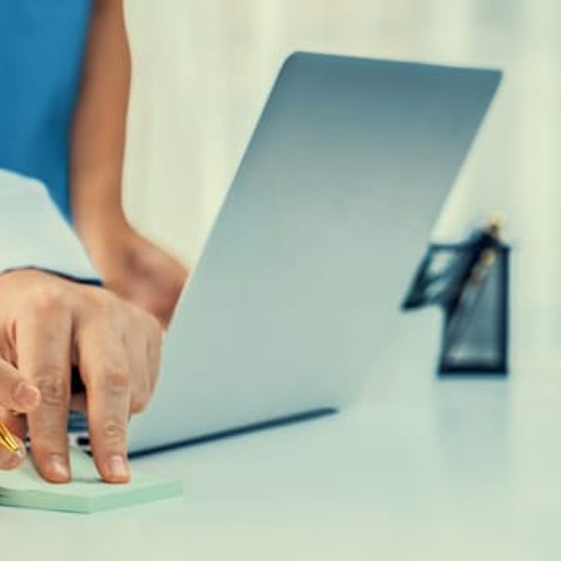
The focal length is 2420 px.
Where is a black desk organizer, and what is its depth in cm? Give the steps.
Location: (468, 300)
Edges: (465, 241), (473, 374)
Apparent size = √((473 - 465)² + (374 - 241)²) = 133 px
True size ≈ 8.8 cm
Depth = focal length × true size / apparent size = 2420 × 8.8 / 133 = 160.1 cm
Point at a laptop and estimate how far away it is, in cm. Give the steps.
Location: (313, 246)
Edges: (156, 451), (425, 66)
Apparent size = √((425 - 156)² + (451 - 66)²) = 470 px
True size ≈ 24.6 cm
Depth = focal length × true size / apparent size = 2420 × 24.6 / 470 = 126.7 cm
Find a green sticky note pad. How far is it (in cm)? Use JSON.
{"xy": [71, 491], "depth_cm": 106.2}
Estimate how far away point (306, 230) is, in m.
1.250
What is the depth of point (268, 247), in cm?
122.2
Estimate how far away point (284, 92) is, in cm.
115.1
